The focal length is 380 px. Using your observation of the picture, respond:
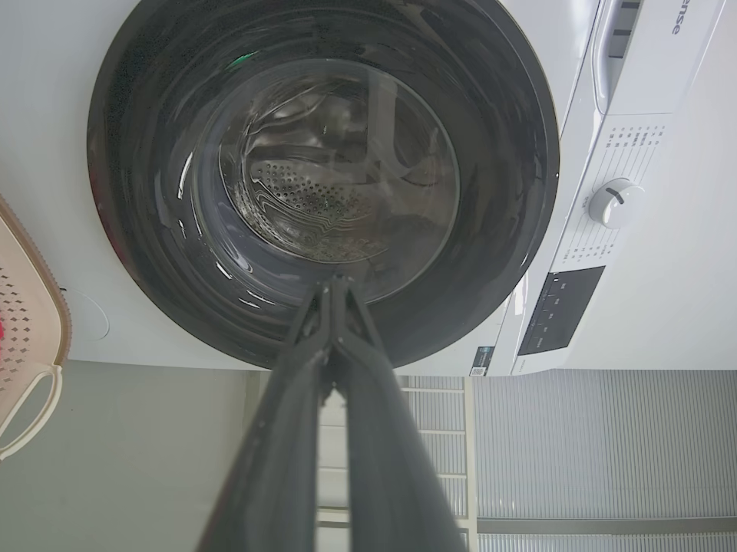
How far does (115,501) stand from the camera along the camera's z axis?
78.3 cm

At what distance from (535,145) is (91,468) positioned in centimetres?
94.3

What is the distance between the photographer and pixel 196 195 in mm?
438

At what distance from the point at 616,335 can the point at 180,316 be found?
0.651 meters

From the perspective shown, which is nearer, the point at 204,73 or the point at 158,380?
the point at 204,73

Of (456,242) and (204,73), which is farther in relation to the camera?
(456,242)

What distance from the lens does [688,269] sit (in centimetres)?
54.7

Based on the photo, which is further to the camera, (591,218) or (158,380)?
(158,380)

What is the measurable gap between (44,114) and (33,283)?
7.83 inches

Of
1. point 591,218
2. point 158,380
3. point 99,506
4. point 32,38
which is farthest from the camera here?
point 158,380

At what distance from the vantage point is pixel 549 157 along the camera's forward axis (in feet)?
1.236

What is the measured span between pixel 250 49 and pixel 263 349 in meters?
0.357

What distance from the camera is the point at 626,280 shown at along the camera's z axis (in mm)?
553

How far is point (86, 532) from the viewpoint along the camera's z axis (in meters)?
0.690

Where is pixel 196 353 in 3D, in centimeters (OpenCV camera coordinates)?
(-27.0, 12.3, 57.8)

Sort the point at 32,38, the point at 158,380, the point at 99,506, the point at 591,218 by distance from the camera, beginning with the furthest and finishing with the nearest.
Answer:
1. the point at 158,380
2. the point at 99,506
3. the point at 591,218
4. the point at 32,38

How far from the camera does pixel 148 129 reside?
1.184 feet

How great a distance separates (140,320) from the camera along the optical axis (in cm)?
54.1

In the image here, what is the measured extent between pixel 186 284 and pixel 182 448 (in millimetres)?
870

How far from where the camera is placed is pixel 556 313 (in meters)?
0.558

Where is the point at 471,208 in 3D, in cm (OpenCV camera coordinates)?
(11.4, -7.5, 42.8)

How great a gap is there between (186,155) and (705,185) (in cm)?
61.7

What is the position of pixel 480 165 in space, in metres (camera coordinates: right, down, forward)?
(0.116, -0.116, 0.397)
